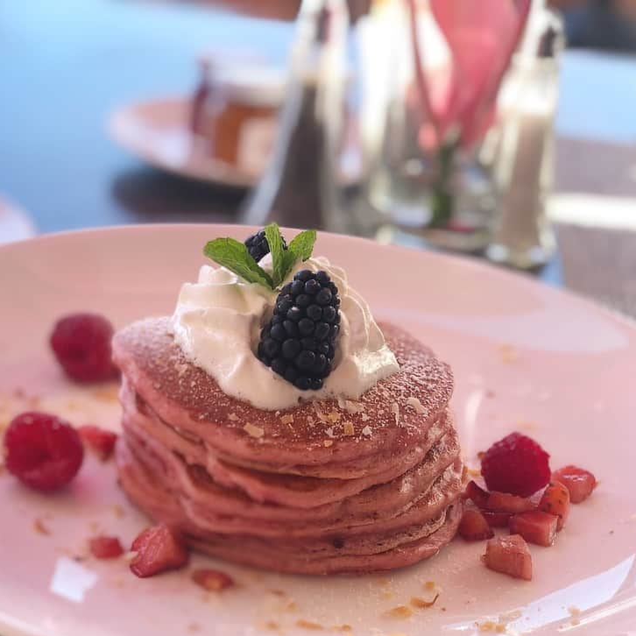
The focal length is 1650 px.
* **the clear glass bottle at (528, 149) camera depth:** 0.750 m
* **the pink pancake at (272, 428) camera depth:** 0.510 m
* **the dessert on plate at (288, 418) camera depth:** 0.514 m
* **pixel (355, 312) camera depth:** 0.533 m
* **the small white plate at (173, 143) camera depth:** 0.882 m
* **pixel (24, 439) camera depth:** 0.544 m
